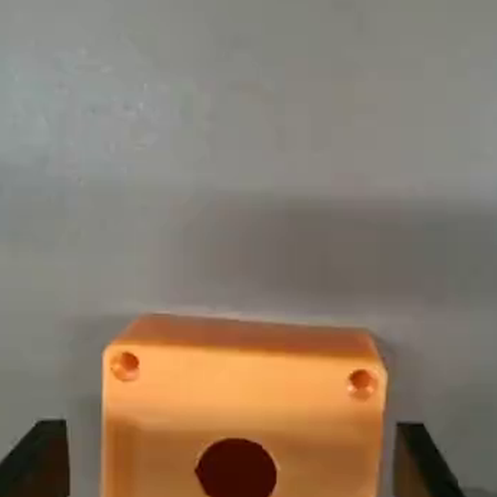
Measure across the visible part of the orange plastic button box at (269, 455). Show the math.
Real span ≈ 7.5 cm
Endpoints: (102, 445), (378, 463)
Span in pixels = √((378 - 102)² + (463 - 445)²) = 277 px
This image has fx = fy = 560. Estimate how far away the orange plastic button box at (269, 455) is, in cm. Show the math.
Depth = focal length · real span / span in pixels = 560 · 7.5 / 277 = 15.2 cm
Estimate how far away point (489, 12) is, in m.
0.166
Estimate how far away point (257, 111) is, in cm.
17.1
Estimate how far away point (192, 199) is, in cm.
17.5
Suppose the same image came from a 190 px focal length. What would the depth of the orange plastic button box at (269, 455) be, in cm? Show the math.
Depth = focal length · real span / span in pixels = 190 · 7.5 / 277 = 5.1 cm
